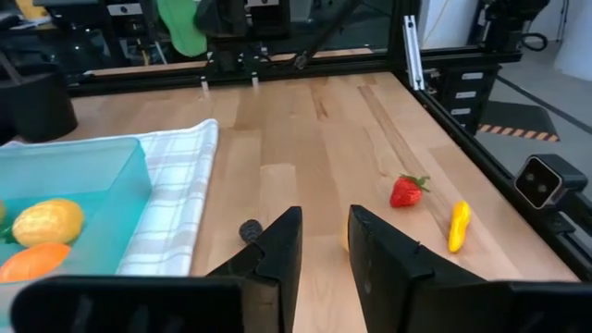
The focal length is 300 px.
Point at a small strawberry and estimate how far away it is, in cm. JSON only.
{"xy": [405, 195], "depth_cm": 31.9}
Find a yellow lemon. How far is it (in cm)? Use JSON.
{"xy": [48, 223], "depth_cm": 28.0}
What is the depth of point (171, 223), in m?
0.322
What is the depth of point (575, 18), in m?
2.800
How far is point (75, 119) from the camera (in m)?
0.518
